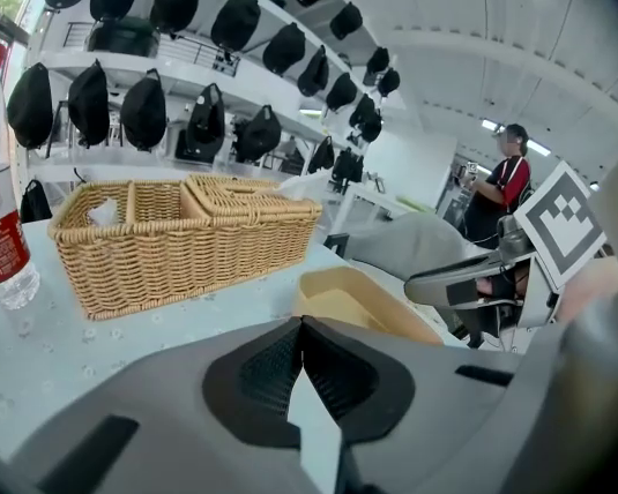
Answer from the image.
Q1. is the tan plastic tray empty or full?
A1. looks empty

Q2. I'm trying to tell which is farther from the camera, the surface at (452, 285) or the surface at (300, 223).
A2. the surface at (300, 223)

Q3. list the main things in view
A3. wicker basket, tan tray, bottle with red label, table, black bags or caps hanging, person, black-and-white marker, gripper

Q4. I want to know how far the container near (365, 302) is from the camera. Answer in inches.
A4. 9.3 inches

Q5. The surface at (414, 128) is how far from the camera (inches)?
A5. 135.0 inches

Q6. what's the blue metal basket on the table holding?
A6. The basket isn't blue metal, it's tan wicker, with some white crumpled material in it.

